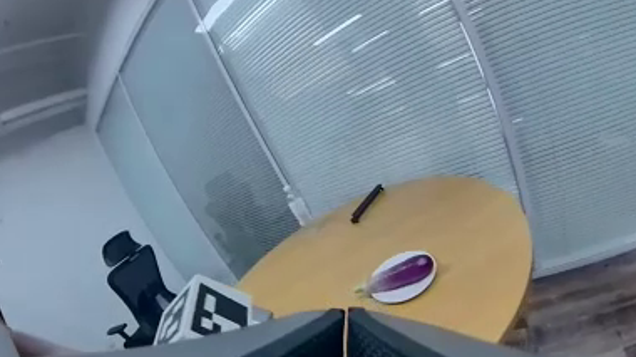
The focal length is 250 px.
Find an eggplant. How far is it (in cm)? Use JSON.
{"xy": [412, 270], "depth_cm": 49.3}
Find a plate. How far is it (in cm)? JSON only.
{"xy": [394, 297], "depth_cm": 48.4}
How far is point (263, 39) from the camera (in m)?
1.064
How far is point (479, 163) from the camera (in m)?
0.989
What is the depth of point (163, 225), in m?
2.105
